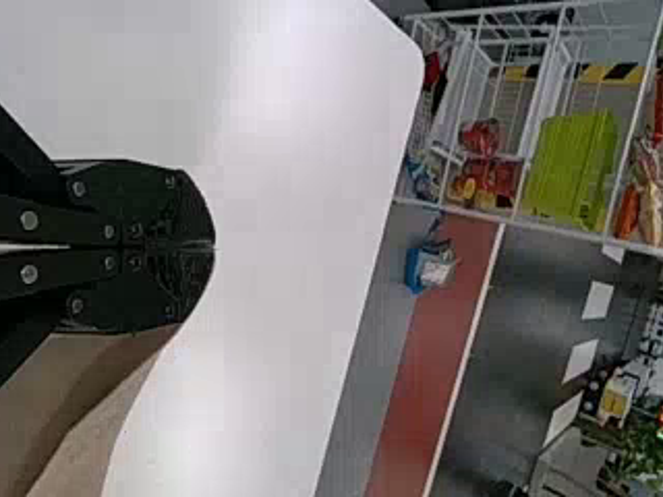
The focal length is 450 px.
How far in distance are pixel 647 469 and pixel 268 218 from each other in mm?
9077

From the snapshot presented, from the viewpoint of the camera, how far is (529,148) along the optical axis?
161.1 centimetres

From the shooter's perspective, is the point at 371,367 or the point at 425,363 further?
the point at 425,363

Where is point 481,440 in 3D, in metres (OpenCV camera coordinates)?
(1.284, 1.637, 3.733)

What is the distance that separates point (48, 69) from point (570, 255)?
16.551 feet

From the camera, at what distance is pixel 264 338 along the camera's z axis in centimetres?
52.2

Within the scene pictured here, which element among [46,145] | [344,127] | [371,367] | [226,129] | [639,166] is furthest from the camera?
[371,367]

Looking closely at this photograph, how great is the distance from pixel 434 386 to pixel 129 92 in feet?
9.253

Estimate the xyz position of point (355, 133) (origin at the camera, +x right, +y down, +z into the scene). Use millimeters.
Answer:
(30, -140, 547)

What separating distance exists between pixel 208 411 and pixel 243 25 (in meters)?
0.386

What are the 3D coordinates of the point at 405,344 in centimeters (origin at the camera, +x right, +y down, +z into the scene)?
(41.2, 53.5, 247.0)

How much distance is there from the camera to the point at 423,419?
2.869 m

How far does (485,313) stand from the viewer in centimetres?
318.0

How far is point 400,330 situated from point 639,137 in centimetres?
146.6

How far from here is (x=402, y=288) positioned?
2.285 metres

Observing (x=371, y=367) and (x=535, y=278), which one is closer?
(x=371, y=367)

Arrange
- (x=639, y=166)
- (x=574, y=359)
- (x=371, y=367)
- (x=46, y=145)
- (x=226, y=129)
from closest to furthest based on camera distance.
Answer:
1. (x=46, y=145)
2. (x=226, y=129)
3. (x=639, y=166)
4. (x=371, y=367)
5. (x=574, y=359)

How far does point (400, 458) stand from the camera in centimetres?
277.9

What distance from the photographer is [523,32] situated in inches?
79.80

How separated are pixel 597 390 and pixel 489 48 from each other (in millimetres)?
7429

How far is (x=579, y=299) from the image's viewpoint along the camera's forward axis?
5343 mm

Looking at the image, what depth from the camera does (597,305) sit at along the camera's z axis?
6321 millimetres

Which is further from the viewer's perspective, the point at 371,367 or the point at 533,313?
the point at 533,313
